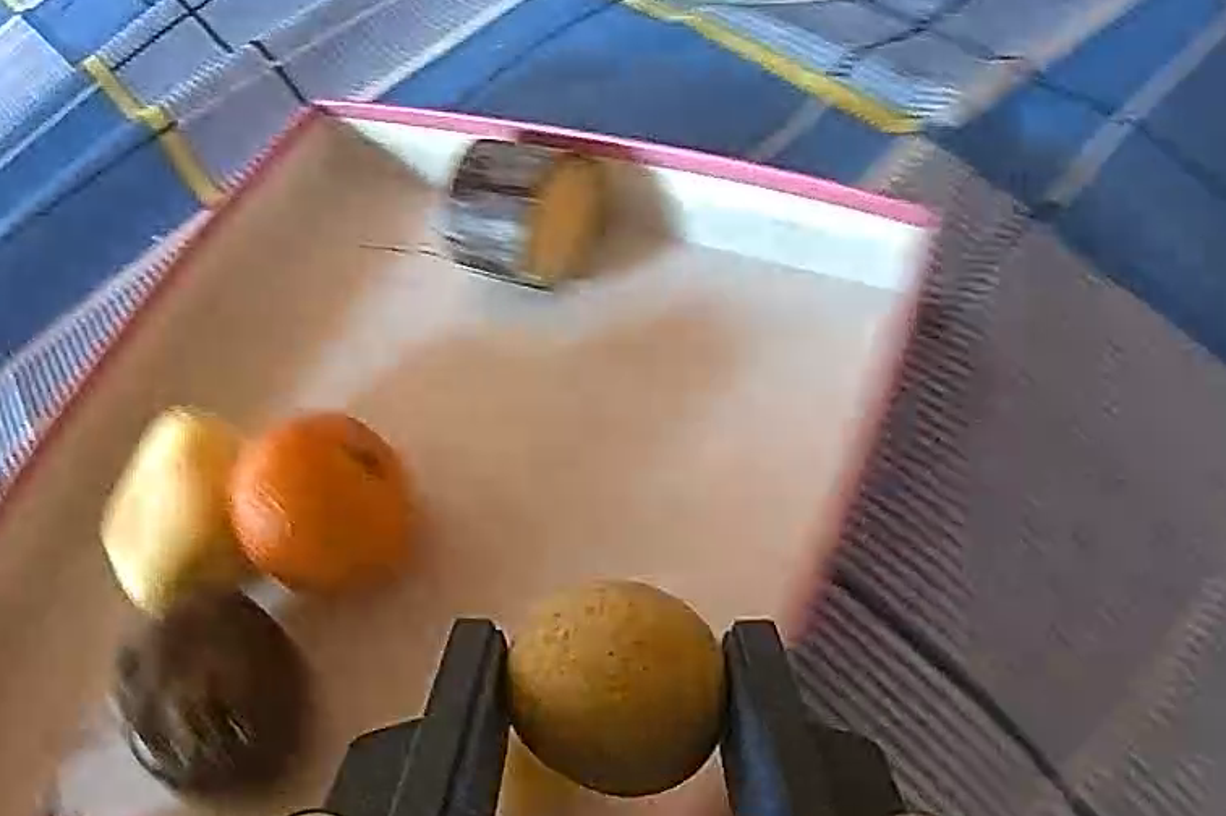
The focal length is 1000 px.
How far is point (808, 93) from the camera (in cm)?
28.4
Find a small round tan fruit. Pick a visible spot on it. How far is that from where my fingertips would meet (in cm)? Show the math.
Where the fingertips would meet: pixel (619, 655), depth ≈ 12.9 cm
Small round tan fruit: pixel (617, 687), depth ≈ 10.4 cm
Ahead = object depth − fingertip depth = 10.4 − 12.9 = -2.5 cm
Right of the fingertips ≈ 0.0 cm
Down from the fingertips ≈ -0.3 cm
Total distance = √(ahead² + right² + down²) = √((-2.5)² + 0.0² + (-0.3)²) = 2.5 cm
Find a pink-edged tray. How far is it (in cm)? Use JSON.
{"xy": [687, 413], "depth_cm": 22.7}
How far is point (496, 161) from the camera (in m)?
0.239
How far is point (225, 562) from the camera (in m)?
0.209
